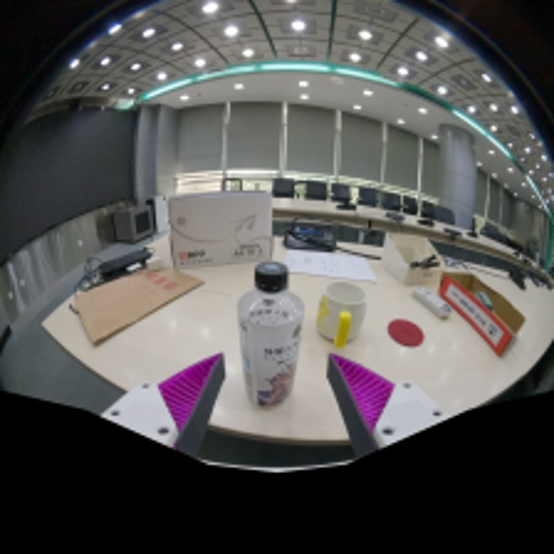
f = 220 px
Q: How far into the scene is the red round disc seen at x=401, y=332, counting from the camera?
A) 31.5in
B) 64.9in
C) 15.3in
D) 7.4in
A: C
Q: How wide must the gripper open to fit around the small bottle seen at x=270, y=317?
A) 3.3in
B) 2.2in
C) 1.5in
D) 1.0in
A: B
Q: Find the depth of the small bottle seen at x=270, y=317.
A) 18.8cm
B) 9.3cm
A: A
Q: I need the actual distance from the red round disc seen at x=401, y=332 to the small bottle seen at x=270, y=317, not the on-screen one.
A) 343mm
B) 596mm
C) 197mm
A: A
